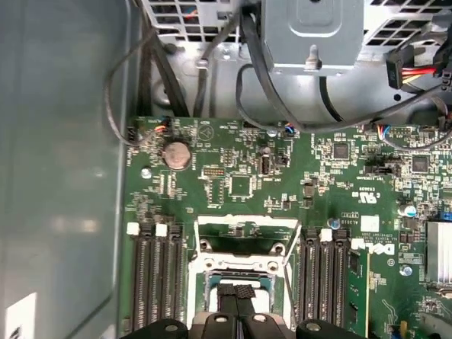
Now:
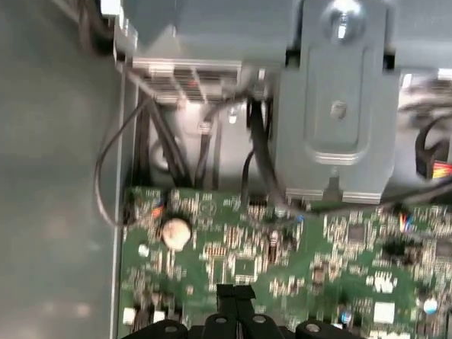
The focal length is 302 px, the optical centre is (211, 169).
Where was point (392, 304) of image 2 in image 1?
[377, 217]
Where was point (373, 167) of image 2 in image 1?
[345, 41]
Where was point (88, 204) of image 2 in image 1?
[99, 109]
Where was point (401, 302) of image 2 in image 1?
[384, 214]
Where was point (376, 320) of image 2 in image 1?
[363, 230]
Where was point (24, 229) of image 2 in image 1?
[50, 88]
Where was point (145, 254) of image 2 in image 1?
[148, 177]
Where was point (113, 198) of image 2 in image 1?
[119, 121]
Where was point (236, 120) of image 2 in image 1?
[230, 58]
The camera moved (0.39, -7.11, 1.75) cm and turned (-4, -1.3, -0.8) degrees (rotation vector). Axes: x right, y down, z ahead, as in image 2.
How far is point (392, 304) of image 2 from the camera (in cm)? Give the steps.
Match in image 1: (377, 217)
Lens distortion: small
Without the rotation = (377, 217) rotated by (4, 1.3, 0.8) degrees = (384, 198)
Shift in y = 198 - 304 = -106 px
Pixels from centre = 198 - 169 = 29 px
Depth = (focal length * move down - pixels from centre * move ahead) / shift = (302 * (-7.11) - 29 * 1.75) / (-106) = (-2147.22 - 50.75) / (-106) = -2197.97 / (-106) = 20.7 cm
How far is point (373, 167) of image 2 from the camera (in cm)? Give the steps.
Match in image 1: (345, 41)
Lens distortion: small
Without the rotation = (345, 41) rotated by (4, 1.3, 0.8) degrees = (360, 16)
Shift in y = 16 - 167 = -151 px
Pixels from centre = 16 - 169 = -153 px
Depth = (focal length * move down - pixels from centre * move ahead) / shift = (302 * (-7.11) - (-153) * 1.75) / (-151) = (-2147.22 - (-267.75)) / (-151) = -1879.47 / (-151) = 12.4 cm
